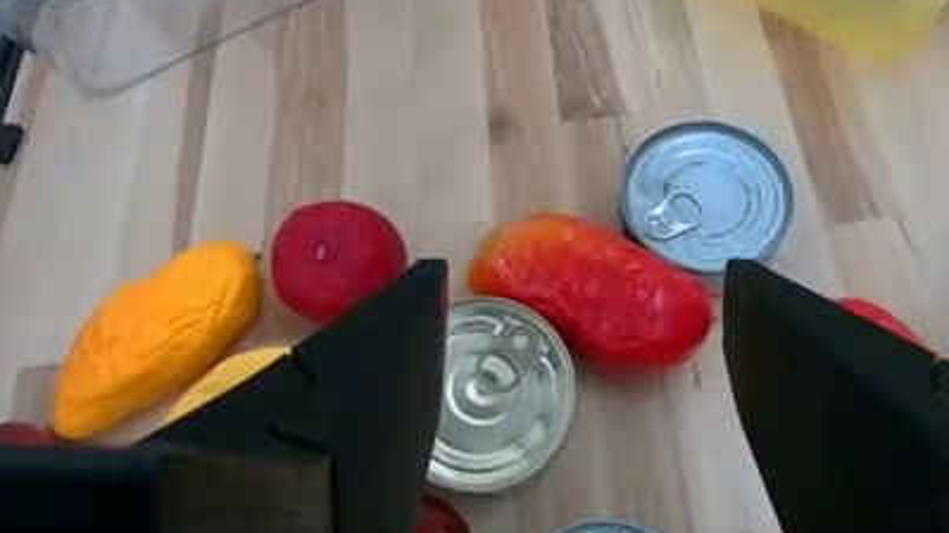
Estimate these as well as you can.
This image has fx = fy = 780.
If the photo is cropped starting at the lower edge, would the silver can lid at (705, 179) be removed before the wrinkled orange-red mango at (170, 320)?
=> No.
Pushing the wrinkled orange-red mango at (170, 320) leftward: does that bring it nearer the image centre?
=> No.
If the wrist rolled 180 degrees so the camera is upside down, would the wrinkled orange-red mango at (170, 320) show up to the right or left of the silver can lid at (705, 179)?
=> Right.
